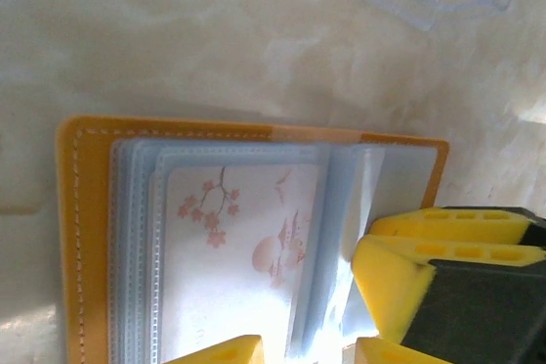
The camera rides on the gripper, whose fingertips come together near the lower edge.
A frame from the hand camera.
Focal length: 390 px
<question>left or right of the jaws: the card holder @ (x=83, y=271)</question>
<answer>left</answer>
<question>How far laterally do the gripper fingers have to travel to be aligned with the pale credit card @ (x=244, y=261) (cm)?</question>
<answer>2.1 centimeters left</answer>
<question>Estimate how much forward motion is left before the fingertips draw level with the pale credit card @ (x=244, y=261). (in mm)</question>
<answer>34 millimeters</answer>
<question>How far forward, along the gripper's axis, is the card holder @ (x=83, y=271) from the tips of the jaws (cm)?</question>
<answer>1.1 centimeters</answer>
